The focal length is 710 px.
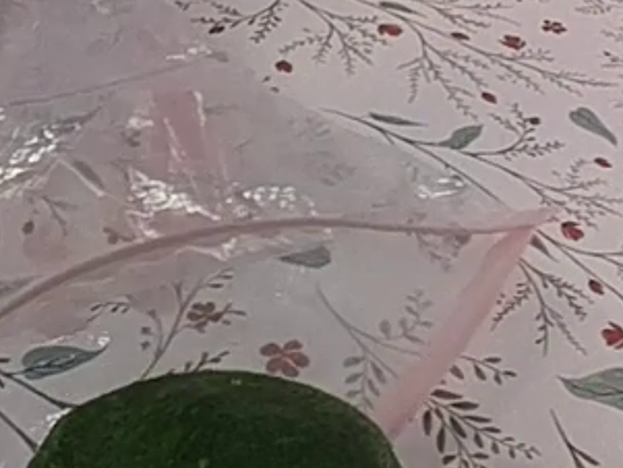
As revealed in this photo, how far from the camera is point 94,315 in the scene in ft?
0.850

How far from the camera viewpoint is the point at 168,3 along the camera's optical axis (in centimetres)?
41.3

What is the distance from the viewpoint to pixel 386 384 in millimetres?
243

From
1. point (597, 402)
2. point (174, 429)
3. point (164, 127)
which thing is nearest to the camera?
point (174, 429)

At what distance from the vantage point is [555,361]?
0.251 meters

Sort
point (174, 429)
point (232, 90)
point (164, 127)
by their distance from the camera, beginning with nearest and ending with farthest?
1. point (174, 429)
2. point (164, 127)
3. point (232, 90)

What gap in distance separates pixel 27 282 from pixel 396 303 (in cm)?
14.6

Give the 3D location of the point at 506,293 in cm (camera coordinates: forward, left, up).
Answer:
(27.3, -7.7, -2.3)

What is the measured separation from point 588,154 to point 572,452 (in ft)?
0.538

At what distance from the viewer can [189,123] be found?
337 mm

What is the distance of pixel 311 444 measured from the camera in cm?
8.3

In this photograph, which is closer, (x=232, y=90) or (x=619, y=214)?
(x=619, y=214)

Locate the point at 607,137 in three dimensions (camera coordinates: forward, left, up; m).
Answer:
(0.344, -0.154, 0.050)

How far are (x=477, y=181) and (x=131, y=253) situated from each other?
0.156m

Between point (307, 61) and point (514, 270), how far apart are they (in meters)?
0.170

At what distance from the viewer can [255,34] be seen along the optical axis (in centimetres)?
39.9

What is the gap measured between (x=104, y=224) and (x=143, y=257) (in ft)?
0.083

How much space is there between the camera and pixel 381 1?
43.1 cm

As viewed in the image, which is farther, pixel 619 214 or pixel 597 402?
pixel 619 214

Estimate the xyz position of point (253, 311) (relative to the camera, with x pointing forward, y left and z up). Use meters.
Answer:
(0.263, 0.022, -0.029)

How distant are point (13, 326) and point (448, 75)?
0.837 ft

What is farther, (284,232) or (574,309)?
(284,232)

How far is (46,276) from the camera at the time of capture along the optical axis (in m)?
0.269
